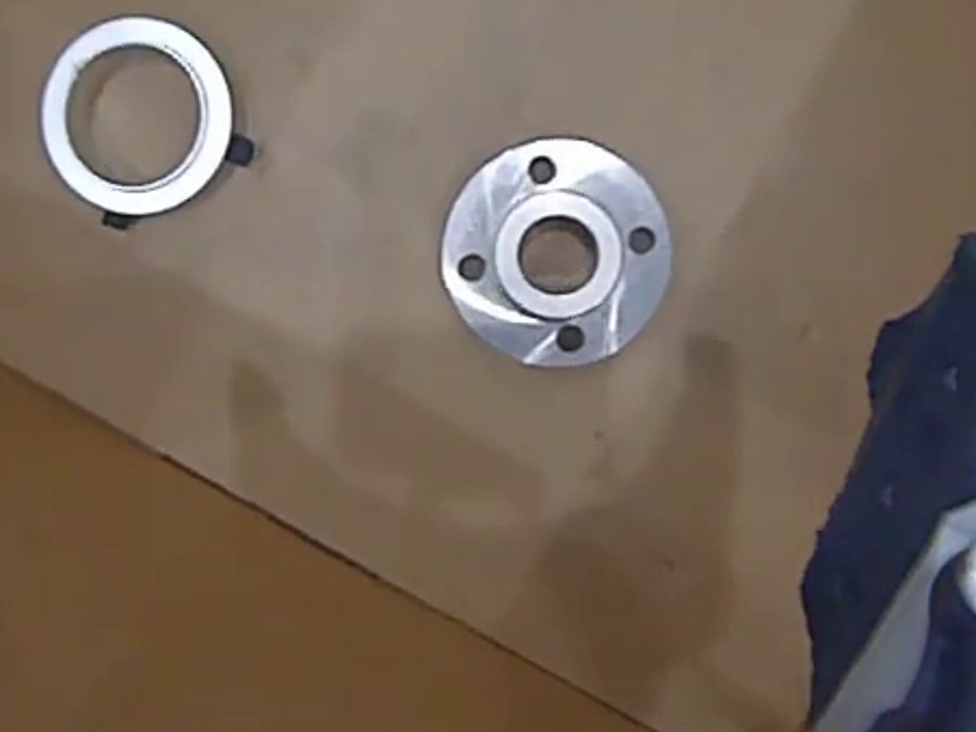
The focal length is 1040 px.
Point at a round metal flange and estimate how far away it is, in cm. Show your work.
Position in the image: (548, 183)
Edges: (476, 172), (637, 333)
Apparent size = √((637 − 476)² + (333 − 172)²) = 228 px
Real size ≈ 5.7 cm
Distance = focal length × real size / apparent size = 1040 × 5.7 / 228 = 26.0 cm
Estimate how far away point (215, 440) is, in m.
0.274
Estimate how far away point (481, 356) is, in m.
0.268
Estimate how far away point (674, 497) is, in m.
0.264
